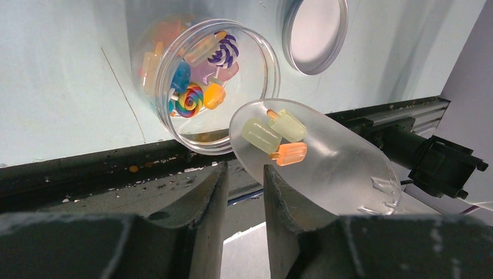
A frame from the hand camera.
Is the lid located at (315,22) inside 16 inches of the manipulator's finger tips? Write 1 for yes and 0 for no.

1

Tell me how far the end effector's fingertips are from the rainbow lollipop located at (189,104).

2.9 inches

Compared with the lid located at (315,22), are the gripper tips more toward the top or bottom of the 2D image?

bottom

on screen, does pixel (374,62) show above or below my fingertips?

above

